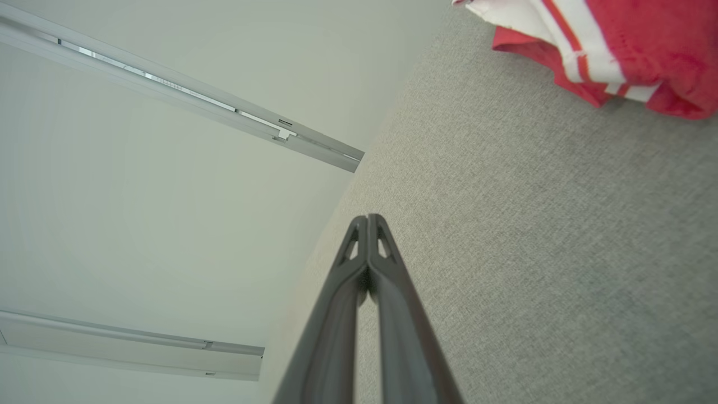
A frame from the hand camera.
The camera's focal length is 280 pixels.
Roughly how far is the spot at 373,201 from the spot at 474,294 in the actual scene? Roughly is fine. About 0.20 m
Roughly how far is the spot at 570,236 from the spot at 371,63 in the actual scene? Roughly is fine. About 0.64 m
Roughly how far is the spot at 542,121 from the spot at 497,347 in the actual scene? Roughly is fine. About 0.14 m
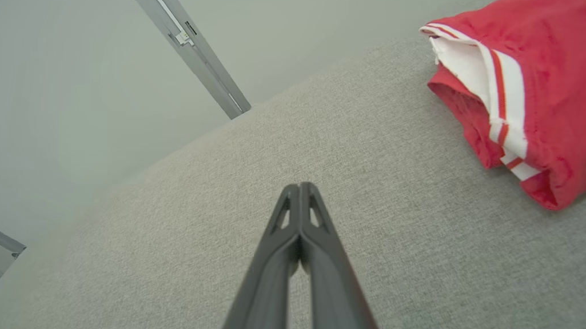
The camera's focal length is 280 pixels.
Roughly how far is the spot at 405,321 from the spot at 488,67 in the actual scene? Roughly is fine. About 0.16 m
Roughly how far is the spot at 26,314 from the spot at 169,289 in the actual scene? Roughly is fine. About 0.27 m
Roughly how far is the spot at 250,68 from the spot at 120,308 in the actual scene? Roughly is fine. About 0.64 m
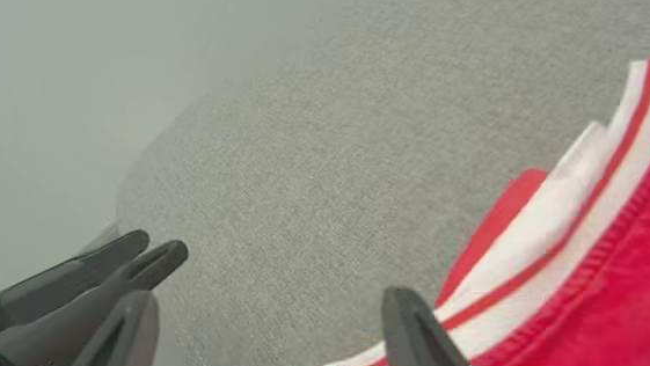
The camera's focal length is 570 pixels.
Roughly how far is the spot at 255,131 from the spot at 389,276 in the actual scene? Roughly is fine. About 0.17 m
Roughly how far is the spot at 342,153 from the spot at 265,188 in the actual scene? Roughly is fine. About 0.05 m
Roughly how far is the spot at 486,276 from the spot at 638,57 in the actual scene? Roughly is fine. About 0.12 m
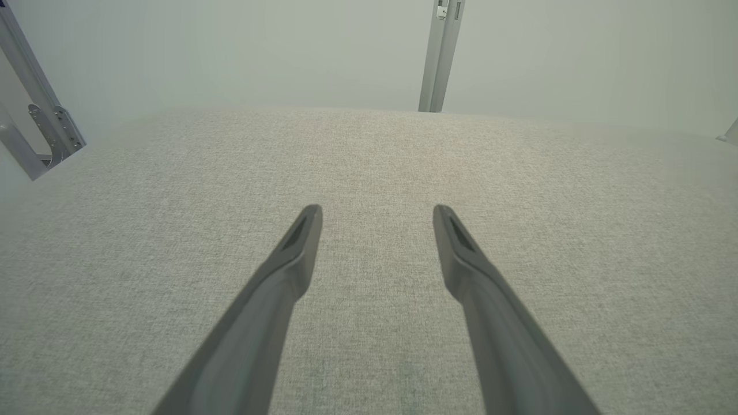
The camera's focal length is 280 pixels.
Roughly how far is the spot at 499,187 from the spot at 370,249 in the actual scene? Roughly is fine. About 0.15 m
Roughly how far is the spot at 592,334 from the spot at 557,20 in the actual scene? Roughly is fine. About 0.77 m
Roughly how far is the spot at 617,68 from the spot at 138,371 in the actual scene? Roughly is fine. About 1.06 m
